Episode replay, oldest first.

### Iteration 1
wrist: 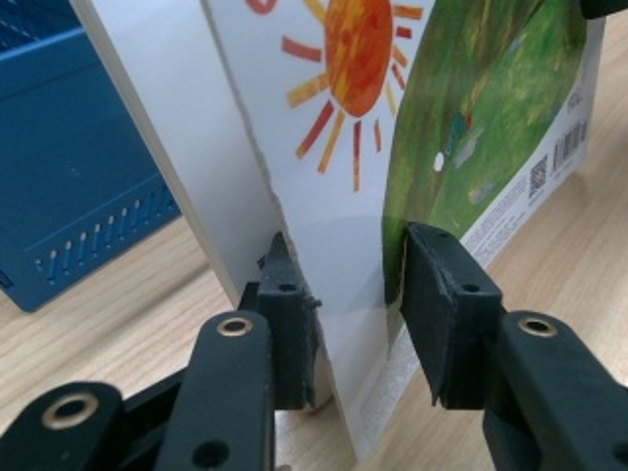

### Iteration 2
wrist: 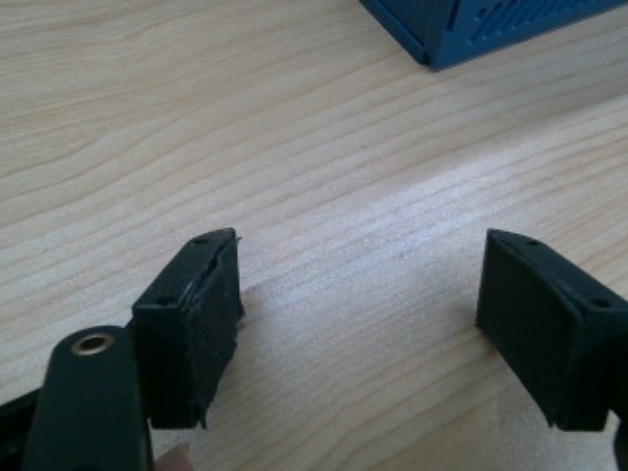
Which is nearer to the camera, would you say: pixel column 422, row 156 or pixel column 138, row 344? pixel column 138, row 344
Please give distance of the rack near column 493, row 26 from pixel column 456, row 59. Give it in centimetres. 1.6
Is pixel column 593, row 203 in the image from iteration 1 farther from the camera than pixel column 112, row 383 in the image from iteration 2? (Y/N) Y
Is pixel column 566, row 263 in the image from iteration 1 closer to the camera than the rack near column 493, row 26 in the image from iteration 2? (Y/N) N
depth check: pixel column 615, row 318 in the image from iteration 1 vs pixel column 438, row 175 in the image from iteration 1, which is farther pixel column 615, row 318 in the image from iteration 1
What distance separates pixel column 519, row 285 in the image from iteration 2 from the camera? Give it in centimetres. 7.5
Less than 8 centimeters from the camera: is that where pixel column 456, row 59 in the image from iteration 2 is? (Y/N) N
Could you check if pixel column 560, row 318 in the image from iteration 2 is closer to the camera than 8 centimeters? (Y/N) Y
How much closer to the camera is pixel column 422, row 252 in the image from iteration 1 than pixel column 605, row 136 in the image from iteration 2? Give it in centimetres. 5.2
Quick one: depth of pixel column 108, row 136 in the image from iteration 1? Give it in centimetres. 16.6
